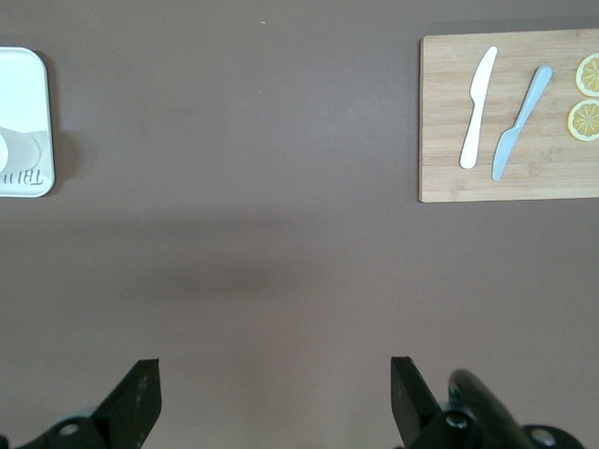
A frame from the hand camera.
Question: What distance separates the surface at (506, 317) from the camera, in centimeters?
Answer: In camera coordinates, the surface at (506, 317) has a depth of 63.0 centimeters.

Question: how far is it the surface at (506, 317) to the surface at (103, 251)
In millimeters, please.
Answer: Measured in 3D, the distance from the surface at (506, 317) to the surface at (103, 251) is 659 millimeters.

